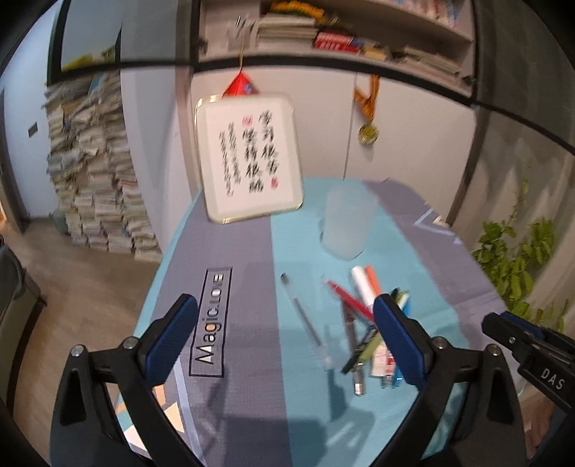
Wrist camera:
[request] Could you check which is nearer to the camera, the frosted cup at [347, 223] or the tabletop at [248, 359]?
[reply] tabletop
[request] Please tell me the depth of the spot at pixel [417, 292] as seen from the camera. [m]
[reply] 0.279
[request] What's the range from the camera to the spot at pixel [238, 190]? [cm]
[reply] 39.8
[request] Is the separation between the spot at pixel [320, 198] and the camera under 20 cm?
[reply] no
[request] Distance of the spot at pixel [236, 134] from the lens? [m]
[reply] 0.375
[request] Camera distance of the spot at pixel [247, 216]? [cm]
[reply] 41.2
